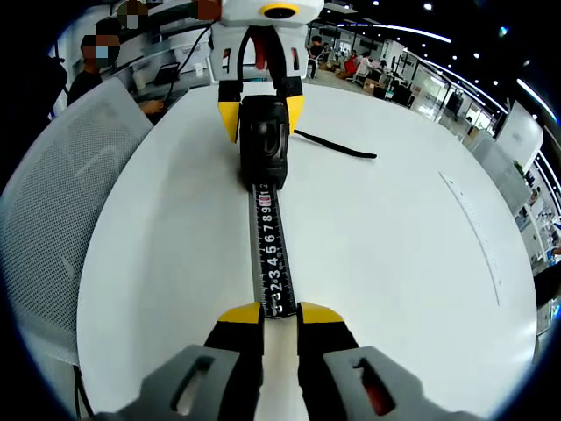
point (418,101) or point (378,332) in front = point (378,332)
farther one between point (428,203) and the case seen at (264,139) = point (428,203)
camera-to-point (247,66) distance = 85.7 centimeters
estimated depth of point (292,170) = 21.8 centimeters
distance from camera to point (221,266) = 14.2 centimeters
point (401,306) camera range = 13.1 centimeters
line length point (247,66) to the case seen at (264,139) = 113.3 centimeters
